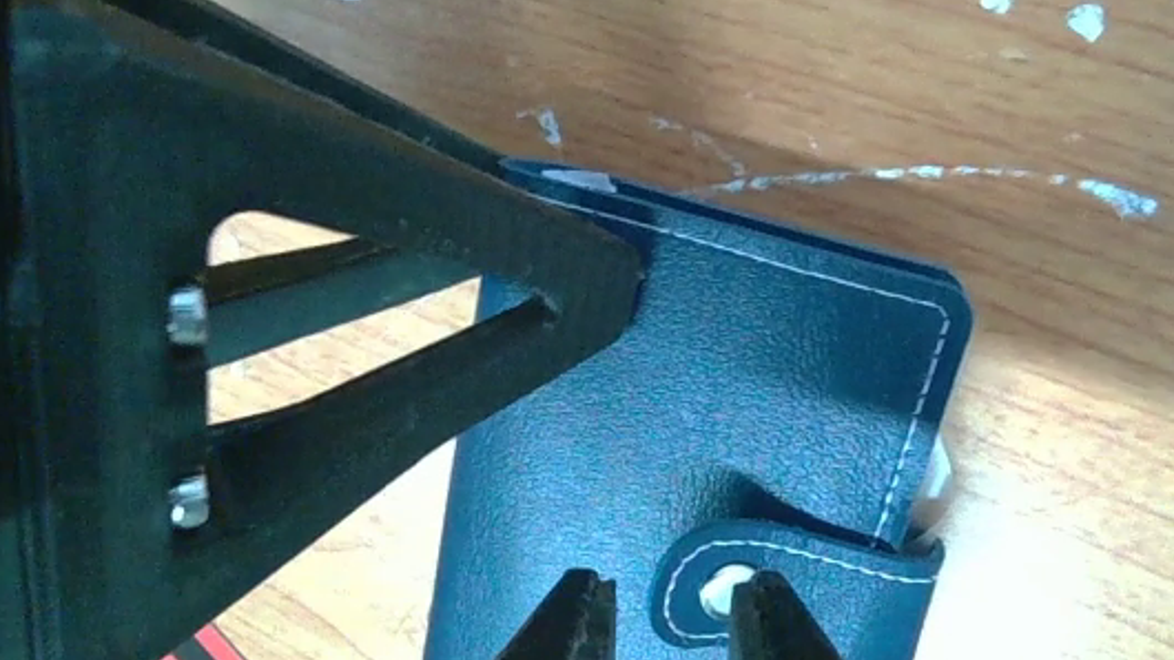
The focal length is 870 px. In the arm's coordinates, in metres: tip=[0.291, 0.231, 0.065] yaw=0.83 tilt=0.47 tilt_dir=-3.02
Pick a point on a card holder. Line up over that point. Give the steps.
Card holder: pixel (736, 382)
Spot straight below the gripper: (771, 485)
Gap right in the picture ≈ -0.005 m
Gap up in the picture ≈ 0.016 m
Picture right, in the arm's axes = (cos(yaw), sin(yaw)) = (cos(0.83), sin(0.83)) = (0.675, 0.738)
Picture up, in the arm's axes = (-sin(yaw), cos(yaw)) = (-0.738, 0.675)
Move = gap right × picture right + gap up × picture up = -0.005 × (0.675, 0.738) + 0.016 × (-0.738, 0.675) = (-0.015, 0.007) m
Goal = tip + move = (0.291, 0.231) + (-0.015, 0.007) = (0.276, 0.238) m
Distance to move = √((-0.015)² + 0.007²) = 0.017 m
Lined up before the move (within 0.02 m)? 0.017 < 0.02, so yes
